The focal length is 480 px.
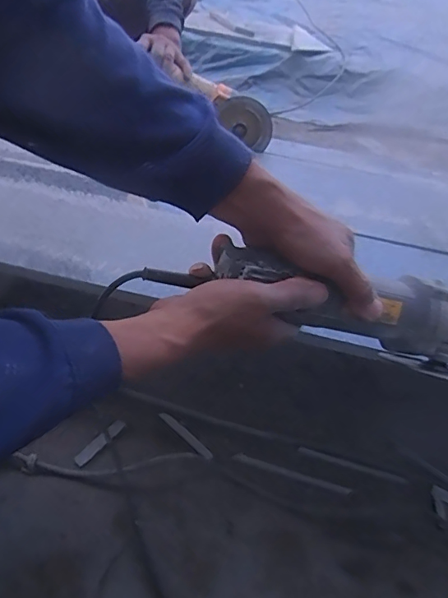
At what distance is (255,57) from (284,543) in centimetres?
163.6

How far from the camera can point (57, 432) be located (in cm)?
60.9

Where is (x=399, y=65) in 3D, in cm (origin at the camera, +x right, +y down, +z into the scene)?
(61.4, -82.5, 176.9)

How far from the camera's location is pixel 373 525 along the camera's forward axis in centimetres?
60.0

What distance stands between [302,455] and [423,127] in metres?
1.296

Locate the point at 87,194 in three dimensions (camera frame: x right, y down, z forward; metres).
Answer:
(-0.191, -0.145, 0.657)

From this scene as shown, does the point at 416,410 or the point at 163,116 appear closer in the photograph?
the point at 163,116

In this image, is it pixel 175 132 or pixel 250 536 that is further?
pixel 250 536

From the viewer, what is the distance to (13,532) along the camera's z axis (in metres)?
0.505

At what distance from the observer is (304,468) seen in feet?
2.092

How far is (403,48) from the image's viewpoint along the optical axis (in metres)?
1.877

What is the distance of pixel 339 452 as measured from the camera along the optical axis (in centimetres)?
66.3

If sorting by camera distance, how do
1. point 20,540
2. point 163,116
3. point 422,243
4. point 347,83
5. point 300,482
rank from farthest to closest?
point 347,83
point 422,243
point 300,482
point 20,540
point 163,116

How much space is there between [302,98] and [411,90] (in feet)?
1.224

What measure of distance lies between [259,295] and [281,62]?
157.5cm

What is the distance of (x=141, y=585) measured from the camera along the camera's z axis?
505 millimetres

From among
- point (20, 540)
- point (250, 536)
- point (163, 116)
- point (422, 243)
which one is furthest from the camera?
point (422, 243)

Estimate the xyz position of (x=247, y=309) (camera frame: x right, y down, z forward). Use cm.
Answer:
(1.8, 0.9, 38.0)

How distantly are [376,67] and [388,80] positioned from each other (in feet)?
0.232

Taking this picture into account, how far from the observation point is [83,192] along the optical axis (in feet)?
2.160

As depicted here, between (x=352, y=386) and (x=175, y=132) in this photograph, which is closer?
(x=175, y=132)

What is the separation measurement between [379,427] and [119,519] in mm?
387

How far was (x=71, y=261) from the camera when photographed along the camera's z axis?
1.811 feet
